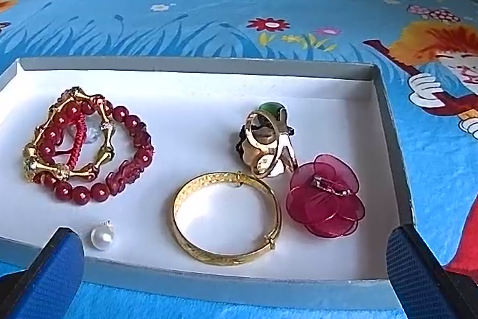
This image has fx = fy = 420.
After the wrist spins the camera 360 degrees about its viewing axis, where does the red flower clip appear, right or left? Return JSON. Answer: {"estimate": "right"}
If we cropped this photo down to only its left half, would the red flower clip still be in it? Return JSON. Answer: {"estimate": "no"}
